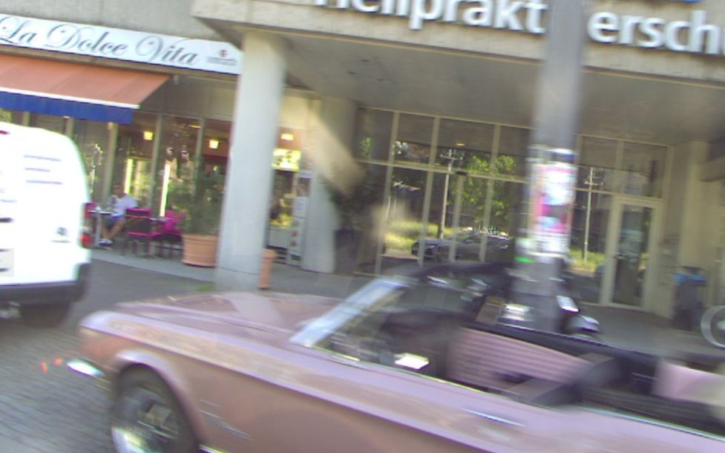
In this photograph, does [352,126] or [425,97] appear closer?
[425,97]

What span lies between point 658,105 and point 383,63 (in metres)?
4.30

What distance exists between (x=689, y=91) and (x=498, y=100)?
3.68m

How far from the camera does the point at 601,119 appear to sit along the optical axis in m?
12.7

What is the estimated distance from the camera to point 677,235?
13849 millimetres

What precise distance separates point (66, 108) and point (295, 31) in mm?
6241

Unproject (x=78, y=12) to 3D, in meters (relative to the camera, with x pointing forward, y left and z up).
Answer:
(15.66, 5.53, 4.07)

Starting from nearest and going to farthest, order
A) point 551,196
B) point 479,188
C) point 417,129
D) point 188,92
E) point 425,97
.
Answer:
point 551,196 < point 425,97 < point 188,92 < point 417,129 < point 479,188

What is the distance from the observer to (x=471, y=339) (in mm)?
4515

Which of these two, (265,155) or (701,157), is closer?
(265,155)

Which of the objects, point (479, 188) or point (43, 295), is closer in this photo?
point (43, 295)

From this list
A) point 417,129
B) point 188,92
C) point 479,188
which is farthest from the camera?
point 479,188

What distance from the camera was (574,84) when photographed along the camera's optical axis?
6.69 metres

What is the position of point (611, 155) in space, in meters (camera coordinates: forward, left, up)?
(17.82, -6.29, 1.73)

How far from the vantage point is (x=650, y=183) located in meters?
15.8

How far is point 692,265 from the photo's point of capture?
44.5 feet

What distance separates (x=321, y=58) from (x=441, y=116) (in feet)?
15.1

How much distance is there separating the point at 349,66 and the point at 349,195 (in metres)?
3.60

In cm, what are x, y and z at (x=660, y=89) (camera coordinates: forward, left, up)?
(973, -416, 185)

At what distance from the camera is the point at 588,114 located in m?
12.6

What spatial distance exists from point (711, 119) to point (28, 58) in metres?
13.2

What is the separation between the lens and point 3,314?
6500 mm

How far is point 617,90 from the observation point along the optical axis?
1028cm
